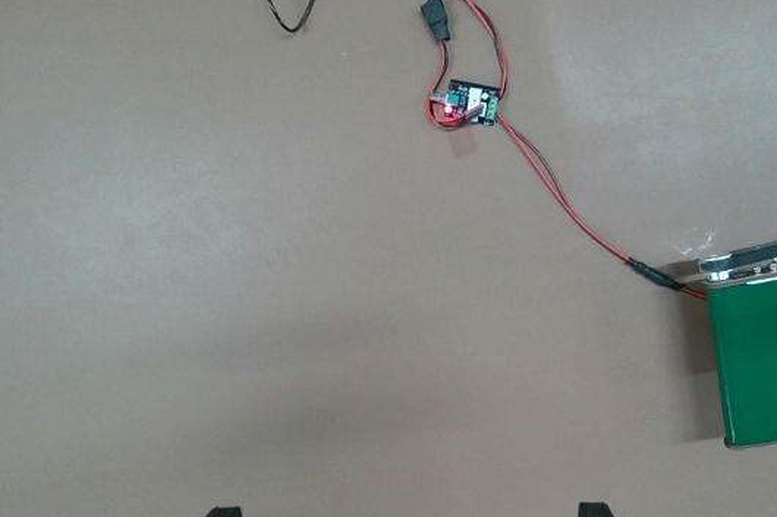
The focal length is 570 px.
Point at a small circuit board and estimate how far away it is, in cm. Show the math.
Position in the image: (466, 95)
Edges: (446, 97), (497, 107)
Size in pixels = √((497 - 446)² + (107 - 97)²) = 52 px
Actual size ≈ 4.9 cm
Distance from the camera = focal length × actual size / size in pixels = 570 × 4.9 / 52 = 53.7 cm
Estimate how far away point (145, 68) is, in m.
0.56
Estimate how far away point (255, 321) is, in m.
0.60
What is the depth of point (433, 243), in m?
0.57
